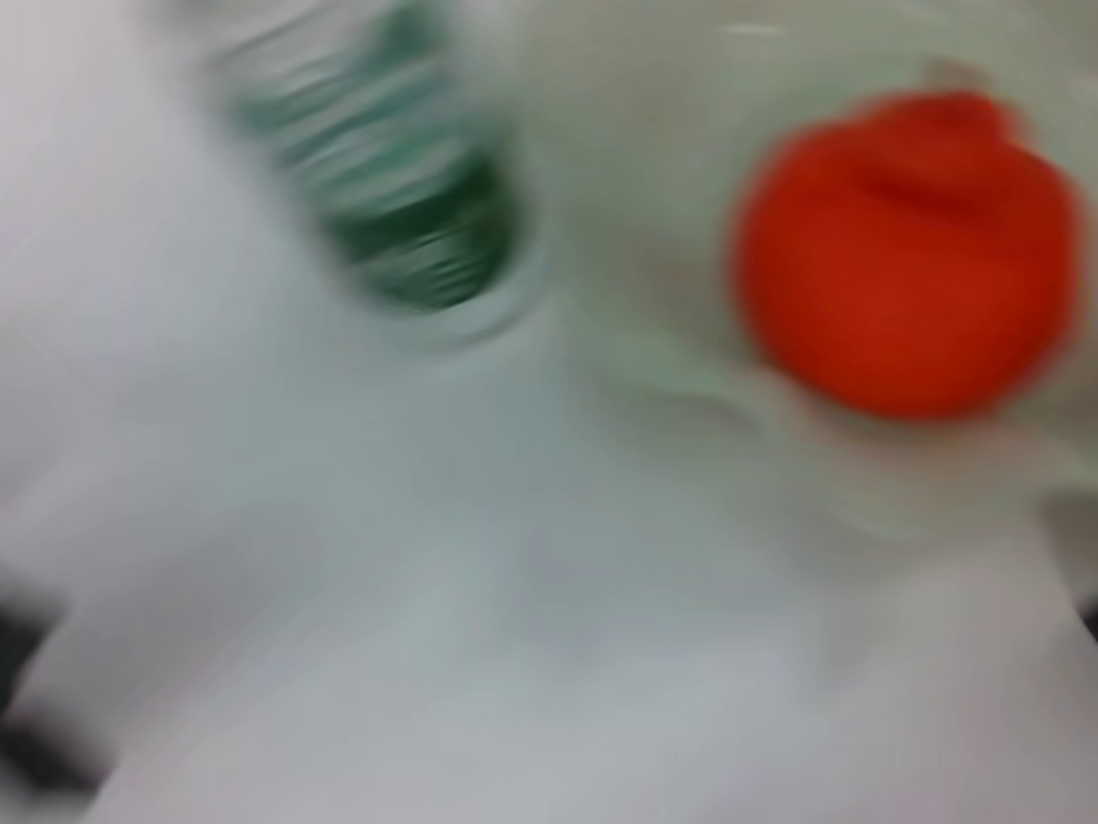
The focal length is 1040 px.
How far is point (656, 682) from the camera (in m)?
0.275
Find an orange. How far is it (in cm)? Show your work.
Position in the image: (903, 258)
Edges: (904, 95), (904, 419)
Apparent size = 419 - 95 = 324 px
Real size ≈ 7.8 cm
Distance from the camera = focal length * real size / apparent size = 1040 * 7.8 / 324 = 25.0 cm
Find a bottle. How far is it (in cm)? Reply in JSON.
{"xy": [405, 191], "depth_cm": 24.2}
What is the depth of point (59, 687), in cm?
29.2
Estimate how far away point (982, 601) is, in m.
0.273
